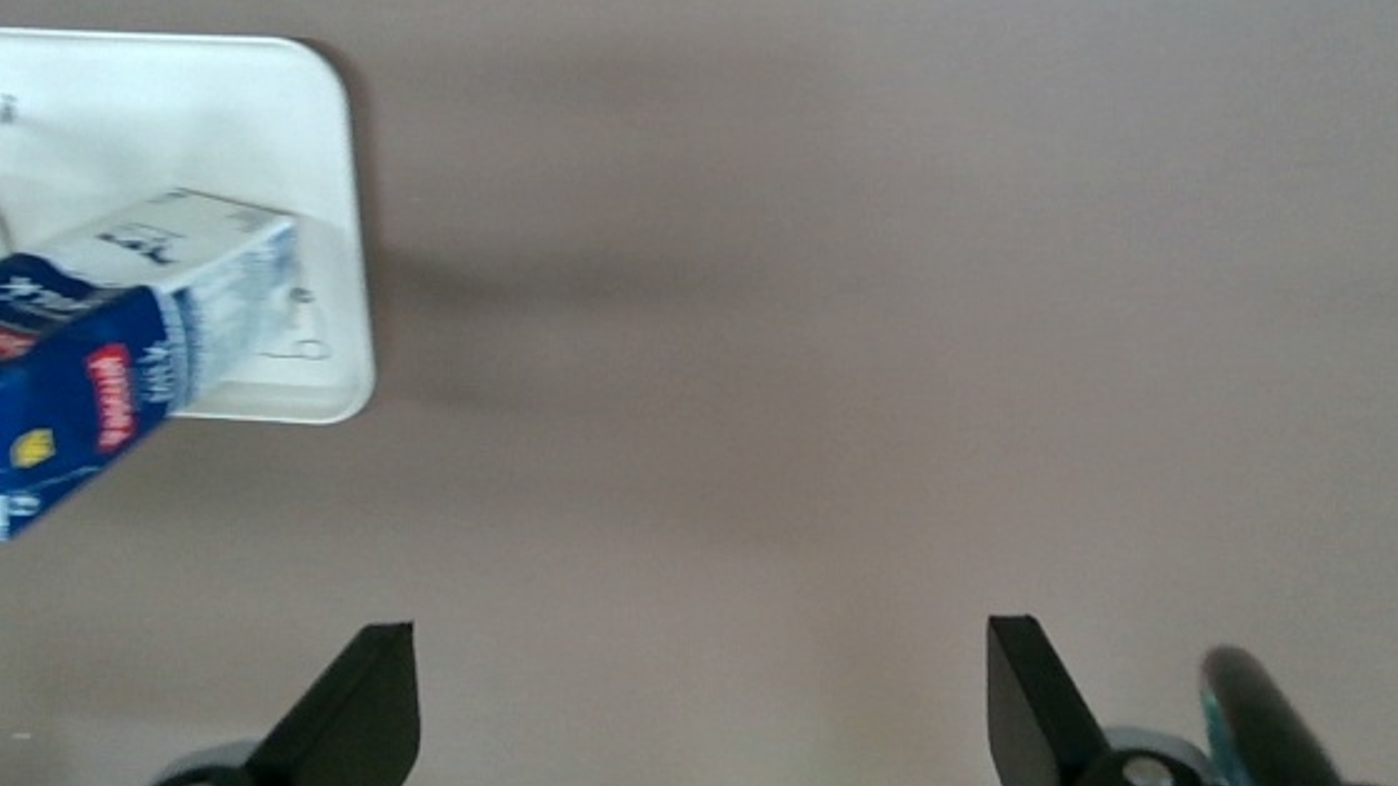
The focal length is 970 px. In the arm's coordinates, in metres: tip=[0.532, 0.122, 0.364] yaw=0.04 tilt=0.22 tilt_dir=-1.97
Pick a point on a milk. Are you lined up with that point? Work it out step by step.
Milk: at (98, 369)
Spot straight below the gripper: (802, 182)
Offset right in the image ≈ -0.280 m
Offset up in the image ≈ -0.044 m
Image right, in the arm's axes = (cos(yaw), sin(yaw)) = (cos(0.04), sin(0.04)) = (0.999, 0.040)
Image up, in the arm's axes = (-sin(yaw), cos(yaw)) = (-0.040, 0.999)
Move = offset right × image right + offset up × image up = -0.280 × (0.999, 0.040) + (-0.044) × (-0.040, 0.999) = (-0.278, -0.055) m
New position = tip + move = (0.532, 0.122) + (-0.278, -0.055) = (0.254, 0.067) m
Length of the move = √((-0.278)² + (-0.055)²) = 0.283 m
Lined up (within 0.02 m)? 0.283 ≥ 0.02, so no
